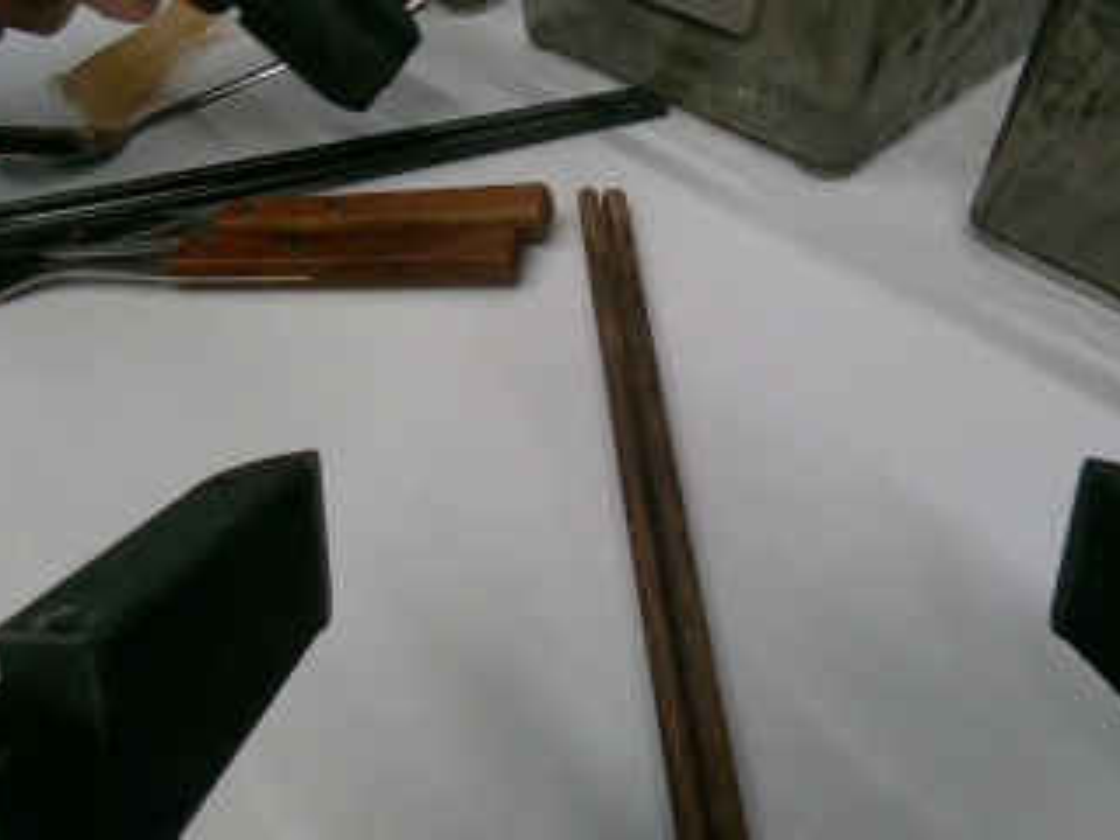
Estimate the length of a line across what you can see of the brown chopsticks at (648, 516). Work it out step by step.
Physical size ≈ 1.2 cm
Edge pixels: (626, 520), (685, 511)
Size in pixels = √((685 − 626)² + (520 − 511)²) = 60 px
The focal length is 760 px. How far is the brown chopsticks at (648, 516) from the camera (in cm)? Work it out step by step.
Distance = focal length × physical size / size in pixels = 760 × 1.2 / 60 = 15.2 cm
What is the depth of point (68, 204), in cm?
23.5
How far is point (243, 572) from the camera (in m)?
0.072
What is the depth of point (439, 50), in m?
0.300
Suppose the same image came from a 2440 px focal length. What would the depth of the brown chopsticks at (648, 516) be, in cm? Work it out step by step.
Distance = focal length × physical size / size in pixels = 2440 × 1.2 / 60 = 48.8 cm
